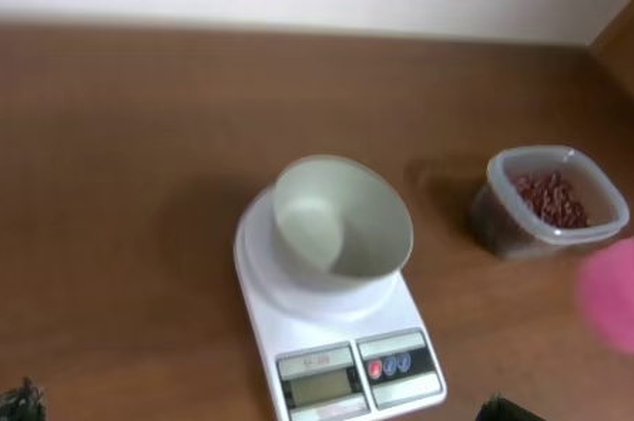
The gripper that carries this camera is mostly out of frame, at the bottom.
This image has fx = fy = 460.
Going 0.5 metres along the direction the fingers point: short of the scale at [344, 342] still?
no
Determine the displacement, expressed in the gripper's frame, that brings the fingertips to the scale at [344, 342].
0.063 metres to the right; 0.159 metres down; 0.241 metres forward
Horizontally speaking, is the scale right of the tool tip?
yes
